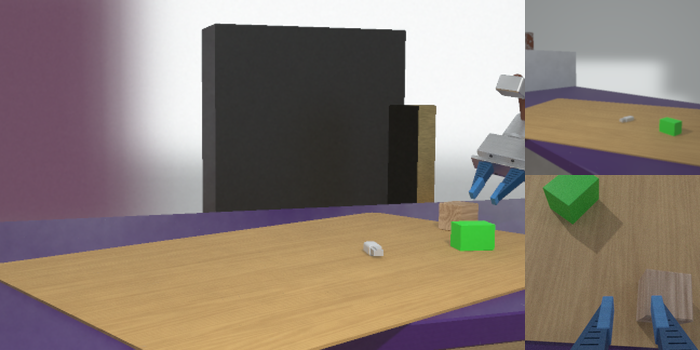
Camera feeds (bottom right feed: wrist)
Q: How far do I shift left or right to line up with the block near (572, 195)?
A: left: 55 millimeters
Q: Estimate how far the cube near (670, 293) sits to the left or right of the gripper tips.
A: right: 31 millimeters
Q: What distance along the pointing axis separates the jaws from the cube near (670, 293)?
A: 16 millimeters
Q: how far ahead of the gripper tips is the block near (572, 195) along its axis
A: 81 millimeters
